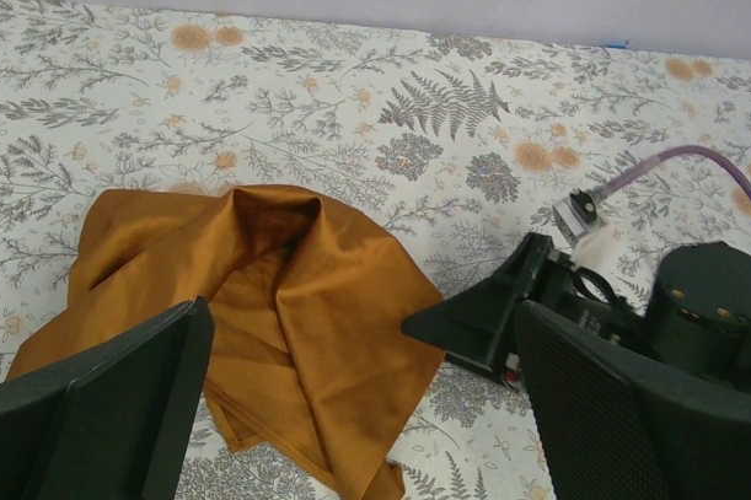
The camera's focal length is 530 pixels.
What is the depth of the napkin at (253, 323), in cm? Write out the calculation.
True size ~ 27.9 cm
Endpoints: (79, 251), (425, 394)
Size in the image = sqrt((425 - 79)**2 + (394 - 251)**2) = 374 px
Distance = focal length * true size / size in the image = 530 * 27.9 / 374 = 39.5 cm
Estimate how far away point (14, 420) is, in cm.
6.8
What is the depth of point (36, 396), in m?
0.078
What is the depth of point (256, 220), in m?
0.407
